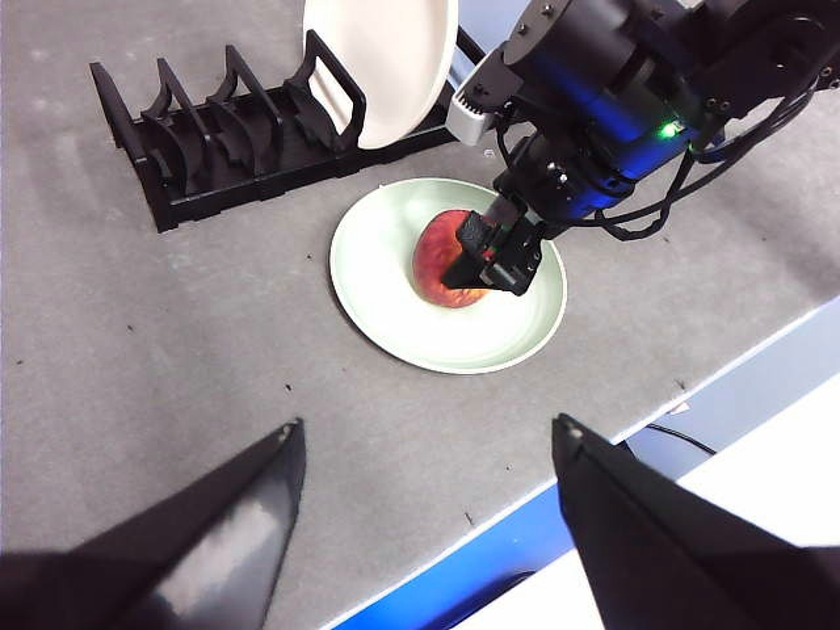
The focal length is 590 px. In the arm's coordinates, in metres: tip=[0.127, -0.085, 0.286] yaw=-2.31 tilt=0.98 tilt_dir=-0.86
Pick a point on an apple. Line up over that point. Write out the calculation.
Apple: at (436, 252)
Where the gripper would land: (351, 625)
Offset right in the image ≈ 0.043 m
Offset up in the image ≈ 0.250 m
Image right, in the arm's axes = (cos(yaw), sin(yaw)) = (cos(-2.31), sin(-2.31)) = (-0.674, -0.739)
Image up, in the arm's axes = (-sin(yaw), cos(yaw)) = (0.739, -0.674)
Move = offset right × image right + offset up × image up = 0.043 × (-0.674, -0.739) + 0.250 × (0.739, -0.674) = (0.156, -0.200) m
Target = tip + move = (0.127, -0.085) + (0.156, -0.200) = (0.283, -0.285) m
Length of the move = √(0.156² + (-0.200)²) = 0.254 m
Lined up before the move (within 0.02 m)? 0.254 ≥ 0.02, so no
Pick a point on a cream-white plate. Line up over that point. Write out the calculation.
Cream-white plate: at (491, 335)
Where the gripper would land: (351, 625)
Offset right in the image ≈ 0.097 m
Offset up in the image ≈ 0.211 m
Image right, in the arm's axes = (cos(yaw), sin(yaw)) = (cos(-2.31), sin(-2.31)) = (-0.674, -0.739)
Image up, in the arm's axes = (-sin(yaw), cos(yaw)) = (0.739, -0.674)
Move = offset right × image right + offset up × image up = 0.097 × (-0.674, -0.739) + 0.211 × (0.739, -0.674) = (0.091, -0.214) m
Target = tip + move = (0.127, -0.085) + (0.091, -0.214) = (0.218, -0.299) m
Length of the move = √(0.091² + (-0.214)²) = 0.233 m
Lined up before the move (within 0.02 m)? 0.233 ≥ 0.02, so no
